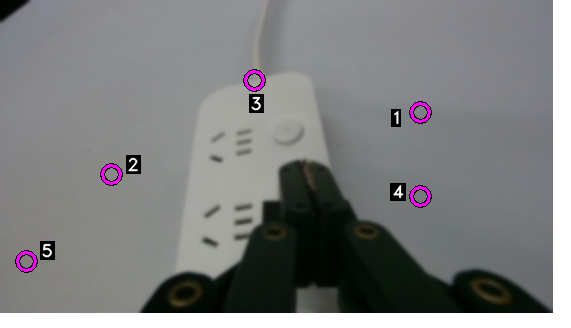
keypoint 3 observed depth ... 0.17 meters
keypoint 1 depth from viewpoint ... 0.16 meters
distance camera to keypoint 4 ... 0.13 meters
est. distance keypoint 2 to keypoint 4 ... 0.19 meters
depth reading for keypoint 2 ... 0.19 meters
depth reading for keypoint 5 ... 0.17 meters
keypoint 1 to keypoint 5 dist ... 0.25 meters
